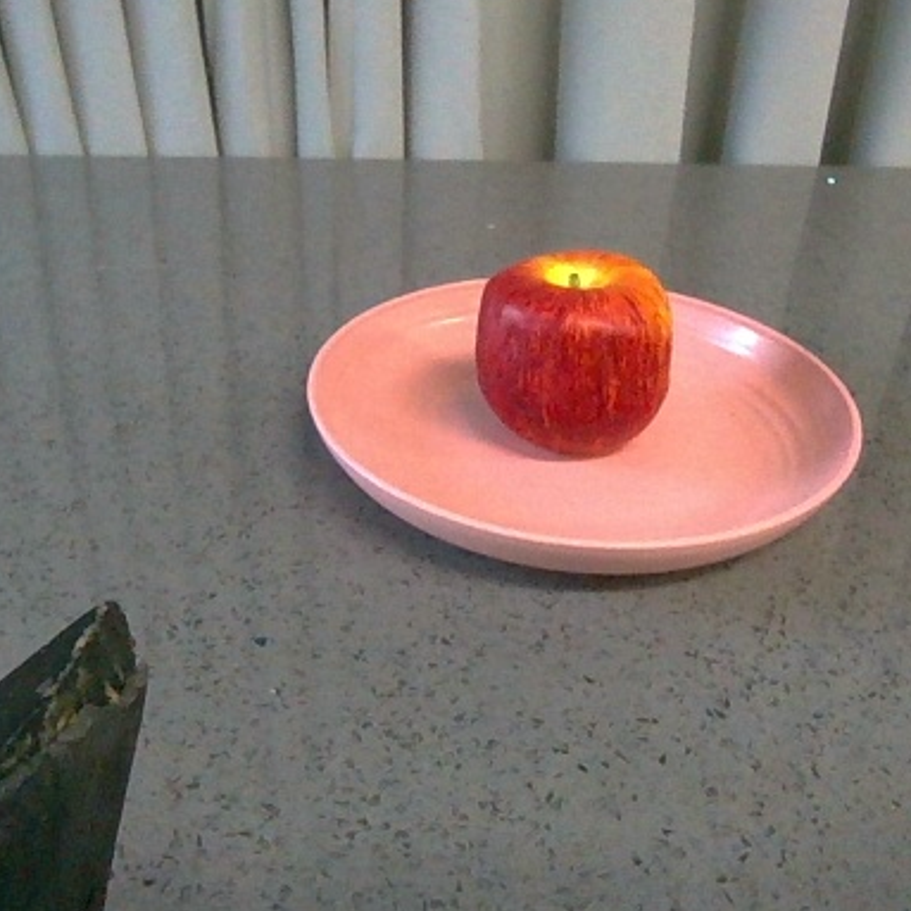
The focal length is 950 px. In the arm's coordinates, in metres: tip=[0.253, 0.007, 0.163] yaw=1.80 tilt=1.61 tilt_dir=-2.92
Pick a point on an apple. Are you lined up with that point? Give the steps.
Apple: at (576, 324)
Where the gripper would land, going straight down: below the picture
Error right in the picture ≈ 0.041 m
Error up in the picture ≈ 0.207 m
Picture right, in the arm's axes = (cos(yaw), sin(yaw)) = (cos(1.80), sin(1.80)) = (-0.227, 0.974)
Picture up, in the arm's axes = (-sin(yaw), cos(yaw)) = (-0.974, -0.227)
Move = error right × picture right + error up × picture up = 0.041 × (-0.227, 0.974) + 0.207 × (-0.974, -0.227) = (-0.211, -0.007) m
Target = tip + move = (0.253, 0.007) + (-0.211, -0.007) = (0.042, 0.000) m
Length of the move = √((-0.211)² + (-0.007)²) = 0.211 m
Lined up (within 0.02 m)? 0.211 ≥ 0.02, so no
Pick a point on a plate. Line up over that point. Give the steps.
Plate: at (750, 448)
Where the gripper would land, going straight down: below the picture
Error right in the picture ≈ 0.113 m
Error up in the picture ≈ 0.221 m
Picture right, in the arm's axes = (cos(yaw), sin(yaw)) = (cos(1.80), sin(1.80)) = (-0.227, 0.974)
Picture up, in the arm's axes = (-sin(yaw), cos(yaw)) = (-0.974, -0.227)
Move = error right × picture right + error up × picture up = 0.113 × (-0.227, 0.974) + 0.221 × (-0.974, -0.227) = (-0.241, 0.060) m
Target = tip + move = (0.253, 0.007) + (-0.241, 0.060) = (0.012, 0.067) m
Length of the move = √((-0.241)² + 0.060²) = 0.248 m
Lined up before moving (within 0.02 m)? 0.248 ≥ 0.02, so no
